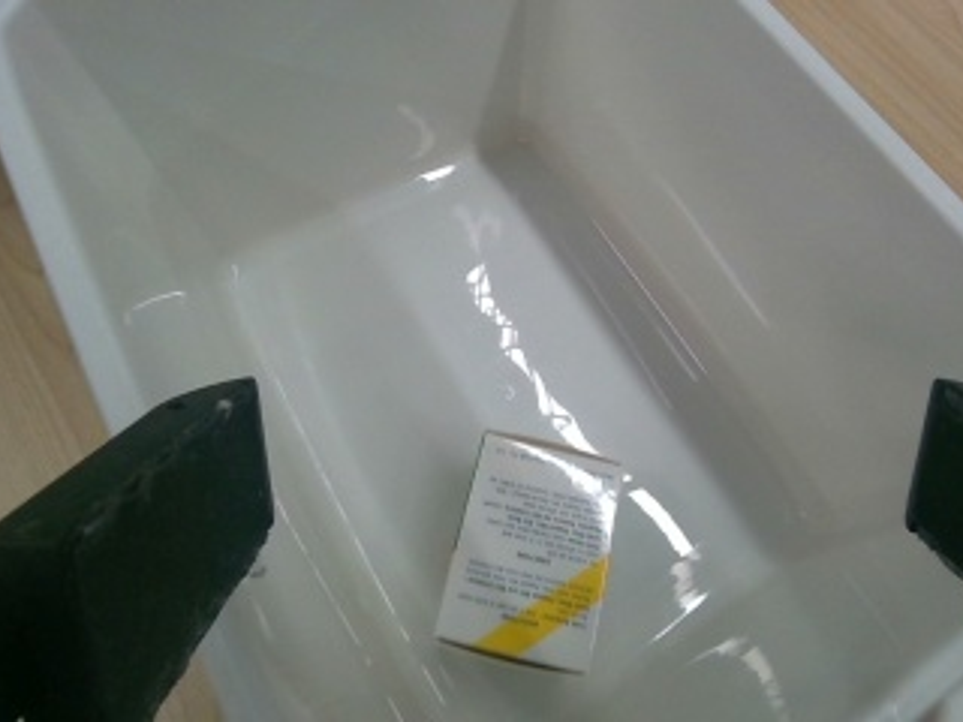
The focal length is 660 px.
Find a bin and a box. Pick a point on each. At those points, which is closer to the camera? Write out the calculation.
Bin: at (40, 227), depth ≈ 13.7 cm
Box: at (531, 549), depth ≈ 19.0 cm
Compare the depths: 13.7 < 19.0
Closer to the camera: bin
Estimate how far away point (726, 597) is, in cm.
23.6
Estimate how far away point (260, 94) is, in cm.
22.3
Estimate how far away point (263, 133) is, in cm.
23.5
